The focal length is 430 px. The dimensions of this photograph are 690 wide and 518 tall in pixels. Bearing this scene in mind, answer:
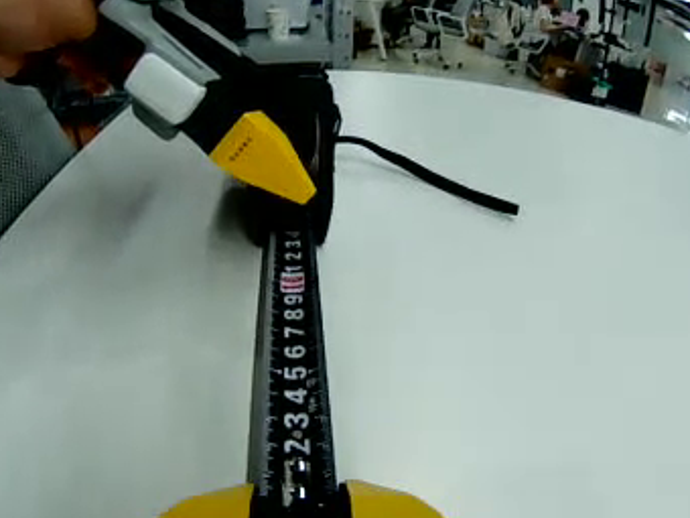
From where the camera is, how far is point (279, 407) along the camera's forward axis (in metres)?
0.135

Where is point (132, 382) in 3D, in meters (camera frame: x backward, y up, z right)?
(-0.152, -0.049, -0.085)

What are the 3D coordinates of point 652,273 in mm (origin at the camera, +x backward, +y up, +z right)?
(-241, -6, 214)

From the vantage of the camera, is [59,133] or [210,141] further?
[59,133]

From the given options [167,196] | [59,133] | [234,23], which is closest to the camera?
[167,196]

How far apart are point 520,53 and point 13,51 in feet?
17.896

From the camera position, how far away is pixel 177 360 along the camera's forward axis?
0.164m

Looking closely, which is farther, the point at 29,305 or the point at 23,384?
the point at 29,305

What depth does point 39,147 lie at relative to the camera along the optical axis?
296mm

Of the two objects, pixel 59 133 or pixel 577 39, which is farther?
pixel 577 39

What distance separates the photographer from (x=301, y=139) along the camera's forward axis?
20.3 centimetres

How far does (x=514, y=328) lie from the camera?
193 millimetres

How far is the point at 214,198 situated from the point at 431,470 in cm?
20.9

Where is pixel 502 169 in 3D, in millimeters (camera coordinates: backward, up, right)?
(-337, 75, 132)

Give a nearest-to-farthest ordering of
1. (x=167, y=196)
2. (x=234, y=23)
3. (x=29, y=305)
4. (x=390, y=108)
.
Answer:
(x=29, y=305)
(x=167, y=196)
(x=390, y=108)
(x=234, y=23)

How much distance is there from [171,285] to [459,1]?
5503mm

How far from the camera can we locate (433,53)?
4.341m

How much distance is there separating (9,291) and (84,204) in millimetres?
92

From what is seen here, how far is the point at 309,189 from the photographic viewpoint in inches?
7.77

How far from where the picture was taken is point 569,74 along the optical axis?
3977 mm

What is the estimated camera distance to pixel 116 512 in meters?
0.109

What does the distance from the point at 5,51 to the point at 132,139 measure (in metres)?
0.214

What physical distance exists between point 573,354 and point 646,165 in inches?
15.09
